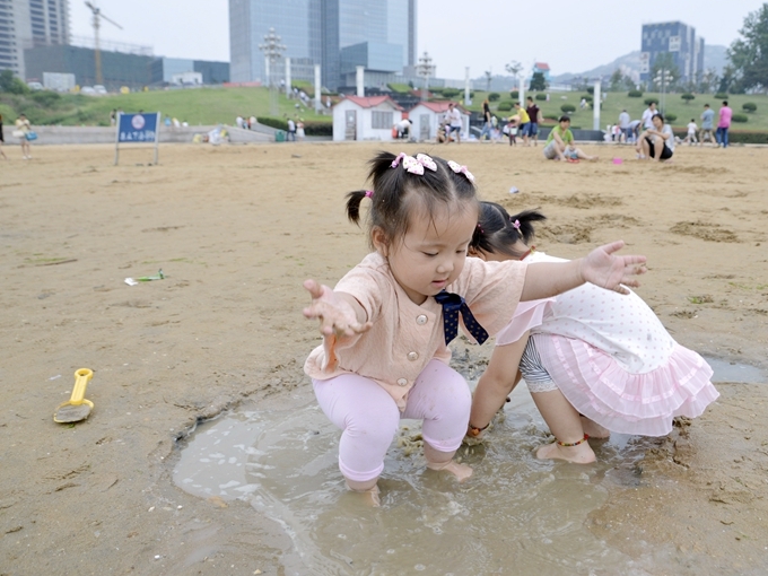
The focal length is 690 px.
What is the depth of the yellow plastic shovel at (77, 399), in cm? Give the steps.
Opposite edges: (90, 369), (62, 424)
Actual size ≈ 24.2 cm
Apparent size = √((90 - 62)² + (424 - 369)²) = 62 px
Depth = focal length × actual size / apparent size = 690 × 24.2 / 62 = 269.3 cm
